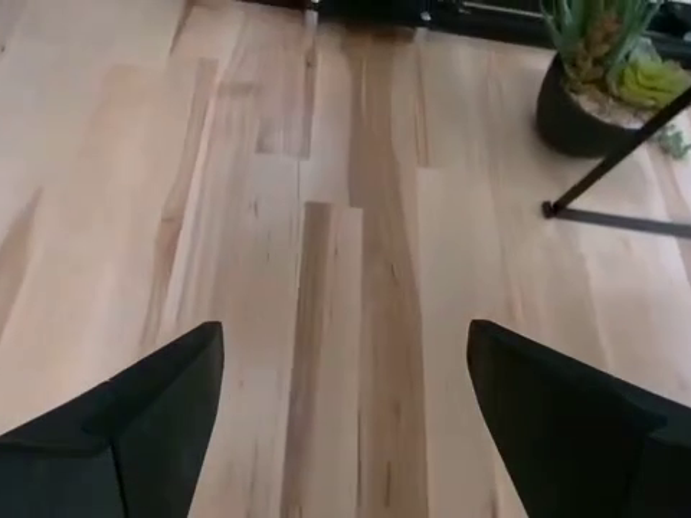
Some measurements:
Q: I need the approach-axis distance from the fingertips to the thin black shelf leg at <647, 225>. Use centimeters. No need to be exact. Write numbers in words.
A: Twenty-seven centimetres
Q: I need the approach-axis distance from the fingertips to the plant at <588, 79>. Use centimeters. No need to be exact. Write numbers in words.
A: Twenty-nine centimetres
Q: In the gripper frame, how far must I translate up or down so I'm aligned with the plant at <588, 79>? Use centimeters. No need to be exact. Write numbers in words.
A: Up six centimetres
